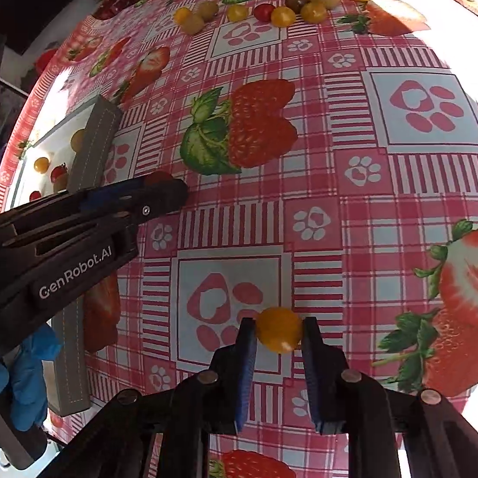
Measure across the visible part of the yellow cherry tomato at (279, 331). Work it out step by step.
Real span ≈ 2.1 cm
Opposite edges: (279, 306), (279, 353)
Apparent span = 353 − 306 = 47 px
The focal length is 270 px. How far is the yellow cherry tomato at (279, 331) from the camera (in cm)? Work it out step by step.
Depth = focal length × real span / apparent span = 270 × 2.1 / 47 = 12.1 cm
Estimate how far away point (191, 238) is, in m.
0.15
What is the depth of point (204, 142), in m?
0.16
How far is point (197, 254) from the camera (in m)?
0.15
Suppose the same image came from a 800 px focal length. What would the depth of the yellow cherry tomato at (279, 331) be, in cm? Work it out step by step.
Depth = focal length × real span / apparent span = 800 × 2.1 / 47 = 35.7 cm
